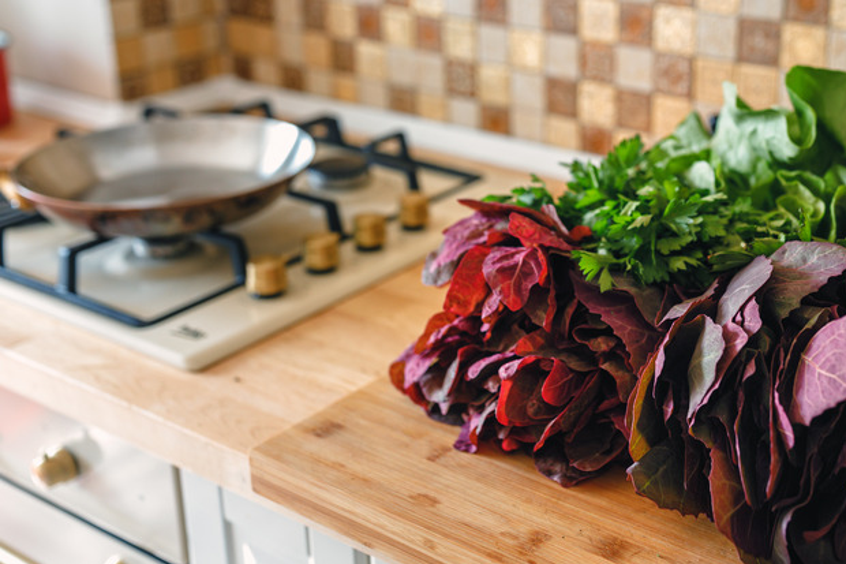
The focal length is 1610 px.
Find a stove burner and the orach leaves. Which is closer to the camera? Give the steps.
Stove burner: at (339, 172), depth ≈ 156.7 cm
Orach leaves: at (751, 335), depth ≈ 100.6 cm
Compare the depths: 100.6 < 156.7
Closer: orach leaves
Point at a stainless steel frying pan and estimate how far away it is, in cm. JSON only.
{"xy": [164, 175], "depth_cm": 151.2}
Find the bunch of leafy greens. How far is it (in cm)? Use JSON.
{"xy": [781, 190], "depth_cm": 119.2}
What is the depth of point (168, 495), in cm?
125.0
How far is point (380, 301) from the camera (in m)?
1.364
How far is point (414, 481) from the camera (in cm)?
109.8
